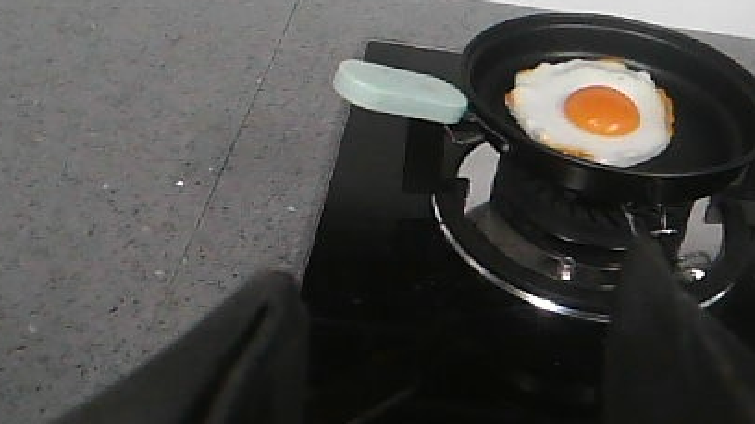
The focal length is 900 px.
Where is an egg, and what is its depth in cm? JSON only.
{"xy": [593, 108], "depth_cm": 47.0}
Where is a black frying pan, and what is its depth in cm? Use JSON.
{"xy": [724, 130], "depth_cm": 48.7}
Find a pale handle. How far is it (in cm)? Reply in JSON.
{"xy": [374, 87], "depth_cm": 38.4}
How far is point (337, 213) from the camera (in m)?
0.49
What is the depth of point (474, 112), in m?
0.44
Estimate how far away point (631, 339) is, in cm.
11.9
